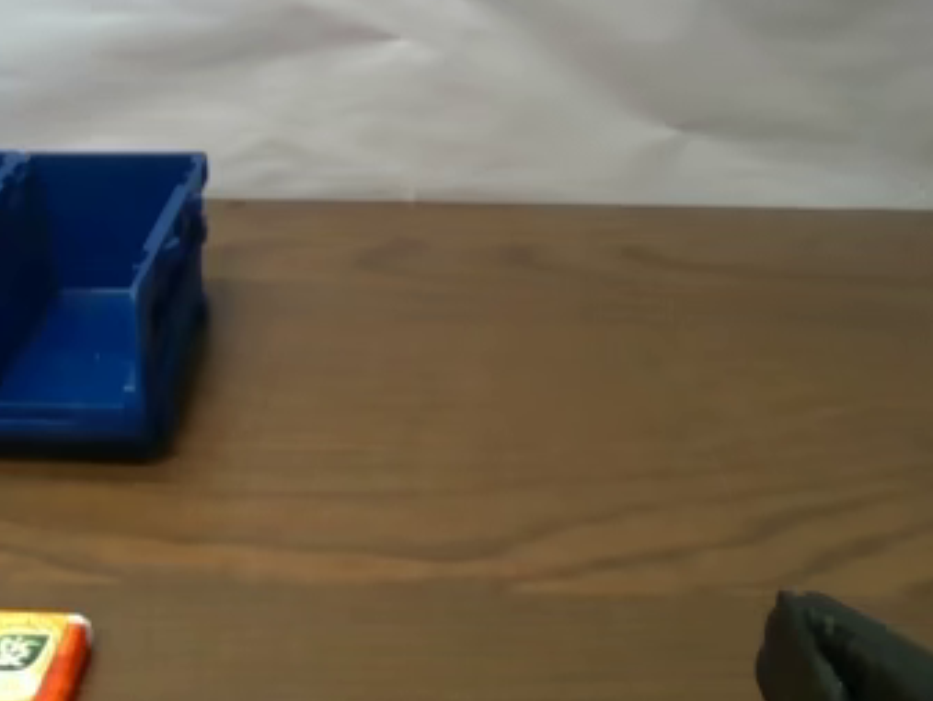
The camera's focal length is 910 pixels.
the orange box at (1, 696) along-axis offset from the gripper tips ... 10 centimeters
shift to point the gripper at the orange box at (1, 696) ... 11 centimeters to the left, 15 centimeters down
